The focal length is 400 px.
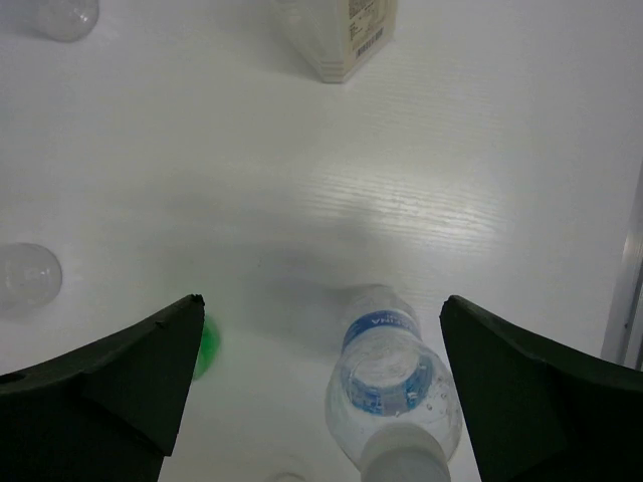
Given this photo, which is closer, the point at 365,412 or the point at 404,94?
the point at 365,412

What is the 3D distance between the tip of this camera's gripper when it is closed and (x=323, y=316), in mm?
217

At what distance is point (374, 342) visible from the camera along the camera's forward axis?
19.6 cm

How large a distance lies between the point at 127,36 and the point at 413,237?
0.314 metres

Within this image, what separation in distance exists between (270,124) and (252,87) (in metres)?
0.036

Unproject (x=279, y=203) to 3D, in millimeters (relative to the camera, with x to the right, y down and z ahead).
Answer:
(-44, -38, 356)

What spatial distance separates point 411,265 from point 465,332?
231mm

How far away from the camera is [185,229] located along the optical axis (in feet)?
1.192

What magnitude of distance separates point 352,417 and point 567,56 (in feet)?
1.121

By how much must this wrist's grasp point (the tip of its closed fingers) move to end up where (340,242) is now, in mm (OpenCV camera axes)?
(13, -25, 206)

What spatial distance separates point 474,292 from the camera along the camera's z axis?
35.0 centimetres

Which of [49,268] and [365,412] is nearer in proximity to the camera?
[365,412]

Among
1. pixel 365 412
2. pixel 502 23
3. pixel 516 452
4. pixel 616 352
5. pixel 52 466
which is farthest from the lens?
pixel 616 352

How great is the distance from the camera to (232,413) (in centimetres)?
37.5

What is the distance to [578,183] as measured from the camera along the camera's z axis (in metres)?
0.337

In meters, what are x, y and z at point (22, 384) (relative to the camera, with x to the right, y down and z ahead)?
(-0.055, 0.025, 0.071)

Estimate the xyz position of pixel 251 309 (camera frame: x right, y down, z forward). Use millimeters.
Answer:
(-71, 59, 365)

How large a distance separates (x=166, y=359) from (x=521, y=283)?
1.046ft

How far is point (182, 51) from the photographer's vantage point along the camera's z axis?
0.350 meters

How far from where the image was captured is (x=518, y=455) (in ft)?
0.295

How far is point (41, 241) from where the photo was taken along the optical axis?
0.374 m

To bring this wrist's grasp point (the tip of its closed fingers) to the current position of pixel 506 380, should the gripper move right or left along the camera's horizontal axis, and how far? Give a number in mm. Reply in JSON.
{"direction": "right", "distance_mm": 46}

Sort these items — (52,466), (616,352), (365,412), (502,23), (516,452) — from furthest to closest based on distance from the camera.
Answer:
(616,352) > (502,23) > (365,412) > (516,452) > (52,466)

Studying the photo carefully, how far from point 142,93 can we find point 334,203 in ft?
0.659

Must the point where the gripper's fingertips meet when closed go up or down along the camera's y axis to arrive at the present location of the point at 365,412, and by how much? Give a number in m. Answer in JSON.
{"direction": "down", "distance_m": 0.048}

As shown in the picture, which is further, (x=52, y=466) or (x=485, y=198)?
(x=485, y=198)

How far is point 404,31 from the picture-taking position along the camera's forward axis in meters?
0.336
